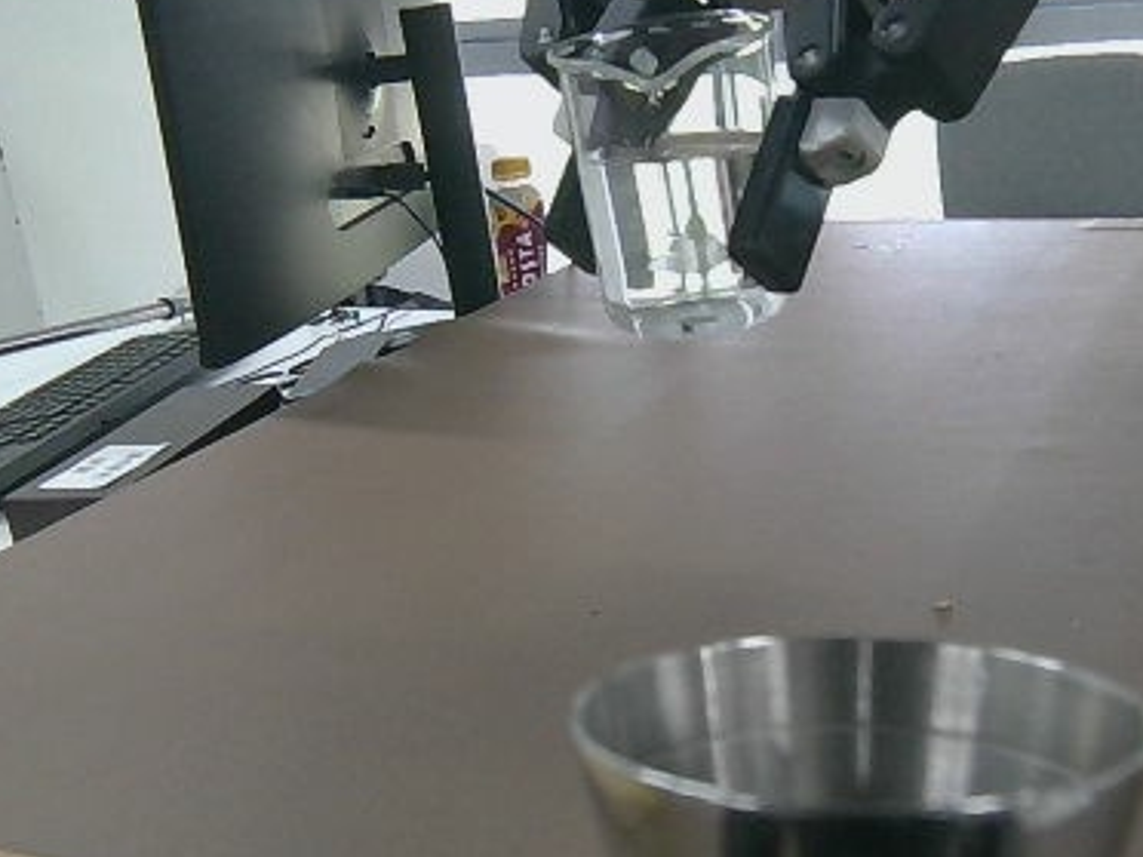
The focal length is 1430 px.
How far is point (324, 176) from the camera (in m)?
1.058
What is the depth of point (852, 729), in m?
0.182
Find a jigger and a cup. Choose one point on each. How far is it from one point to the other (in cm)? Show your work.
Jigger: at (864, 837), depth ≈ 13.0 cm
Cup: at (668, 93), depth ≈ 30.2 cm
Difference across the image ≈ 11.4 cm
Depth difference = 30.2 − 13.0 = 17.2 cm
Straight-line distance = √(difference across the image² + depth difference²) = √(11.4² + 17.2²) = 20.6 cm
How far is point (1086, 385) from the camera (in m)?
0.842
